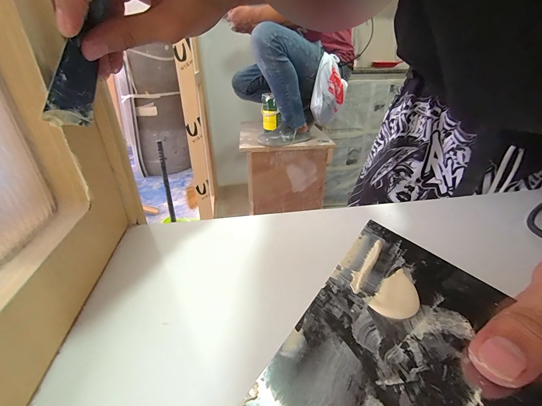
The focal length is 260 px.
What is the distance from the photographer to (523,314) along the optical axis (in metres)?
0.103

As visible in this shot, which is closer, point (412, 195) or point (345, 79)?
point (412, 195)

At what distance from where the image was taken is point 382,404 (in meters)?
0.080

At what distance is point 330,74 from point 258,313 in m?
1.176

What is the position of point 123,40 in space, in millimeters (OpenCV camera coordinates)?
(-102, -112, 174)

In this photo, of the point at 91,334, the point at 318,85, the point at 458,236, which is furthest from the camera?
the point at 318,85

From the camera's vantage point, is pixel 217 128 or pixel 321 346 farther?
pixel 217 128

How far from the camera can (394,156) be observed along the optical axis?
49.1 cm

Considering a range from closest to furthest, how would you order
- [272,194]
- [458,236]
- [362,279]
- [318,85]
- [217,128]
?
[362,279] < [458,236] < [318,85] < [272,194] < [217,128]

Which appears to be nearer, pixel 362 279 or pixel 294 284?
pixel 362 279

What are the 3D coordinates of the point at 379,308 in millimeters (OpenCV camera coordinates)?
(47, 46, 112)

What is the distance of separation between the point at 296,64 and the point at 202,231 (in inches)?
39.93

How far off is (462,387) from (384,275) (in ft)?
0.168

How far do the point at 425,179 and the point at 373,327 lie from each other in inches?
18.29

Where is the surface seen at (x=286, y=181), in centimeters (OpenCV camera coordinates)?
(8.1, -11.3, 135.6)

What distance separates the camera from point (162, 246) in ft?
0.779

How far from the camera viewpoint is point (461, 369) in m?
0.097

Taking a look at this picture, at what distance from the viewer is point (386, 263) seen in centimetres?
14.1

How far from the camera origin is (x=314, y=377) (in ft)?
0.279

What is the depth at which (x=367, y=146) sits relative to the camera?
6.058 ft

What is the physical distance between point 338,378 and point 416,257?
95 millimetres

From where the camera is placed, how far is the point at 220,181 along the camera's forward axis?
240.5 cm

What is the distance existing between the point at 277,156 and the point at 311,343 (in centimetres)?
119.5
